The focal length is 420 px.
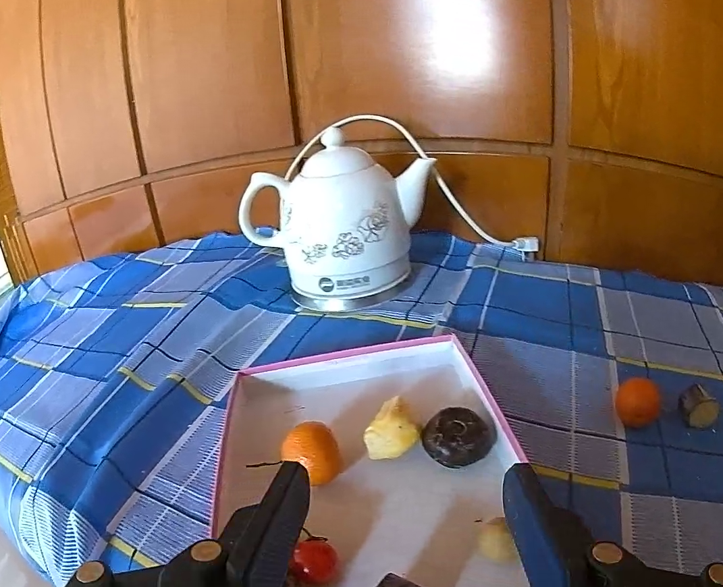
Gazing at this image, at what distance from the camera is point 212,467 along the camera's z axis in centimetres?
28.1

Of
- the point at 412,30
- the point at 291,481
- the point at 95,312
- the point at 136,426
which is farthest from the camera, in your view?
the point at 95,312

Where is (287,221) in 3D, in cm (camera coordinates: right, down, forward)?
(-8.4, -8.3, 46.3)

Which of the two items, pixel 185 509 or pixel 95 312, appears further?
pixel 95 312

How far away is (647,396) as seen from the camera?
0.25 meters

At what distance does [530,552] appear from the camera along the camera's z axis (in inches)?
2.91

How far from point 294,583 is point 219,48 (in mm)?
742

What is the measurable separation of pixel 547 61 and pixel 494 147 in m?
0.15

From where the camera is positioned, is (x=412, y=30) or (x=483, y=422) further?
(x=412, y=30)

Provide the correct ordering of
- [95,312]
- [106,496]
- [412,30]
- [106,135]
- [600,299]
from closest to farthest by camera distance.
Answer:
1. [106,496]
2. [600,299]
3. [412,30]
4. [95,312]
5. [106,135]

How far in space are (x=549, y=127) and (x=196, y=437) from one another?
1.785 ft

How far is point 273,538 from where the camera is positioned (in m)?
0.08

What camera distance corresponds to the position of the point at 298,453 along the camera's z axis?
0.24 m

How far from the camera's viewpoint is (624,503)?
0.20 meters

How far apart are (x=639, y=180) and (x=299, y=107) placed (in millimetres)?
510

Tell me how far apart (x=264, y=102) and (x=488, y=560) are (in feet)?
2.21

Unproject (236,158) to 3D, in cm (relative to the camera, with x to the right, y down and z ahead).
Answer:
(-22.2, -24.4, 68.7)

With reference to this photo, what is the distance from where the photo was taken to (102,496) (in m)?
0.24

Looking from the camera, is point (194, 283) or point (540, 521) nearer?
point (540, 521)

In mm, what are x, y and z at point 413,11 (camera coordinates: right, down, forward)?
(58, -396, 476)

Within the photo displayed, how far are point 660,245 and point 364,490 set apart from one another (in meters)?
0.53

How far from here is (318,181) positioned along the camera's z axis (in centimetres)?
43.7

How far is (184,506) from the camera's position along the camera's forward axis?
9.67 inches
